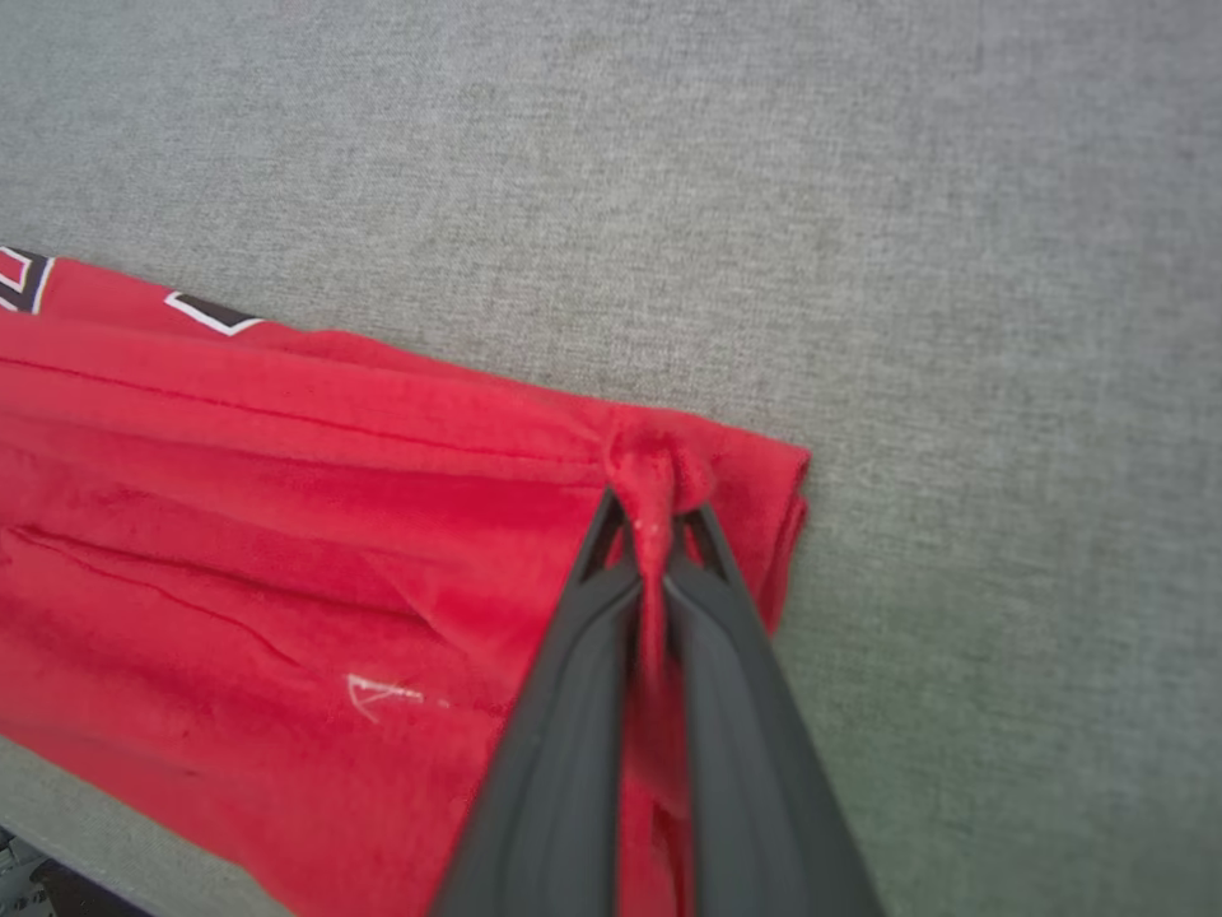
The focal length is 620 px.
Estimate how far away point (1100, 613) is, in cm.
11.8
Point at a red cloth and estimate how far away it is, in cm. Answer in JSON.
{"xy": [219, 511], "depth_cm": 15.7}
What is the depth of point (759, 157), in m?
0.154
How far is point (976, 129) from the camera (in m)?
0.145
